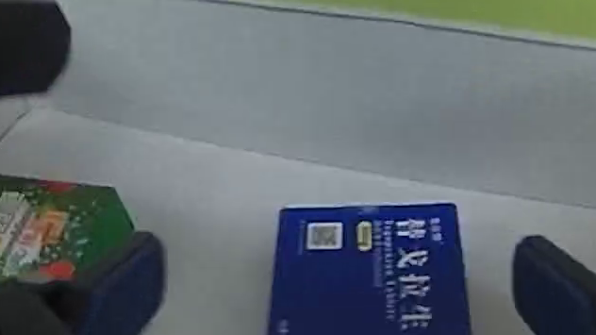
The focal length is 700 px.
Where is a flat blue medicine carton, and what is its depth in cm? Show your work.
Position in the image: (372, 312)
Opposite edges: (269, 320), (469, 320)
Apparent span = 469 - 269 = 200 px
True span ≈ 5.5 cm
Distance from the camera = focal length * true span / apparent span = 700 * 5.5 / 200 = 19.2 cm
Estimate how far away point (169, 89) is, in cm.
25.2
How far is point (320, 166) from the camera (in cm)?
24.6
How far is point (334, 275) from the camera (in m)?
0.197
